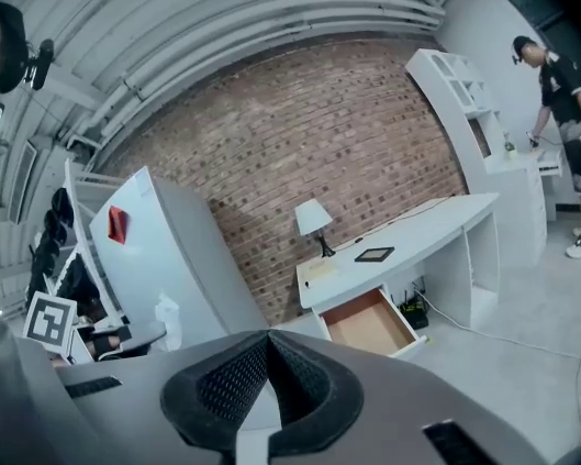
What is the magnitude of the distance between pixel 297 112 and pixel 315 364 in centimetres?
141.6

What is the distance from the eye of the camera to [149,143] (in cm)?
108.0

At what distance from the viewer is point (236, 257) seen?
3.786 feet

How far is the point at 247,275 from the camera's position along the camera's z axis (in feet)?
3.81

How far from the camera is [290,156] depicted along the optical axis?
112.9 cm

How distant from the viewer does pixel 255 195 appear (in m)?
1.14

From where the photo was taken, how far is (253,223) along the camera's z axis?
1146 mm

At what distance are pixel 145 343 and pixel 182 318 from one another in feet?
1.71

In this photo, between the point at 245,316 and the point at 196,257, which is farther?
the point at 245,316

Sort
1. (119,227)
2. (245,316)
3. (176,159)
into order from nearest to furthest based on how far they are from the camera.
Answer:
(119,227) → (245,316) → (176,159)

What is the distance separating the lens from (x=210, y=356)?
62mm

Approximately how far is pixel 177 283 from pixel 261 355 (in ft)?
2.08

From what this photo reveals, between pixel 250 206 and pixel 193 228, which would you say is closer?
pixel 193 228

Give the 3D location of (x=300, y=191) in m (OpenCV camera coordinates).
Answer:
(0.070, -0.282, 1.144)

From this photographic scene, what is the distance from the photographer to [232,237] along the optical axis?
3.761 feet

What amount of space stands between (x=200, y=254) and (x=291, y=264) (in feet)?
2.13

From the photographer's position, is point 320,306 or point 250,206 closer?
point 320,306

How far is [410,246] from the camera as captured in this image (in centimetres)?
62.9

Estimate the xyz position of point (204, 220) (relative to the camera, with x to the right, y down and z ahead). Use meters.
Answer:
(-0.509, -0.079, 0.913)

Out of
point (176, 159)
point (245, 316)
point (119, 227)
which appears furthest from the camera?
point (176, 159)

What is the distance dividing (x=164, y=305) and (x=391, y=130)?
1.84 meters

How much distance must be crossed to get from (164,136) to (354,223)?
5.536 feet

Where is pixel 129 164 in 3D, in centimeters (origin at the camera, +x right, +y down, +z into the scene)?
(-146.4, -67.9, 108.2)
